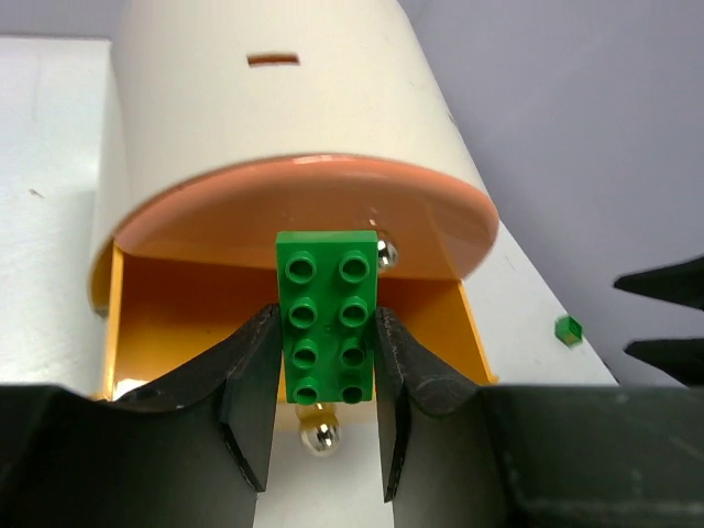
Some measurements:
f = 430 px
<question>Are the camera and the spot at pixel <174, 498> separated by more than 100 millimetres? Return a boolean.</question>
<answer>false</answer>
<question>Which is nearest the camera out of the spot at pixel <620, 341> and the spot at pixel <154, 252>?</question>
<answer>spot at pixel <154, 252></answer>
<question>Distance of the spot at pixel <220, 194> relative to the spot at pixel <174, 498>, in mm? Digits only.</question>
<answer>122</answer>
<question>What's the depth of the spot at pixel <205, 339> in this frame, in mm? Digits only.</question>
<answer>258</answer>
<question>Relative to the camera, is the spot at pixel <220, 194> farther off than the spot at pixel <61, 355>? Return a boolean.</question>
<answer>false</answer>
